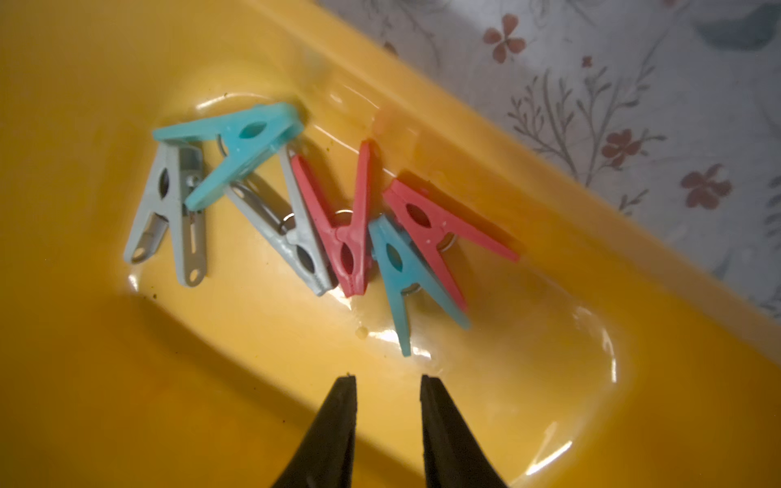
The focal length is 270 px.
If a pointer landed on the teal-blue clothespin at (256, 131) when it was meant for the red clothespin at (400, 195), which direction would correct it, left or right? right
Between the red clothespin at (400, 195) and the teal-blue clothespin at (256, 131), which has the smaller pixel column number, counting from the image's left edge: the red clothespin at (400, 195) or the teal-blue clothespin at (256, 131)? the teal-blue clothespin
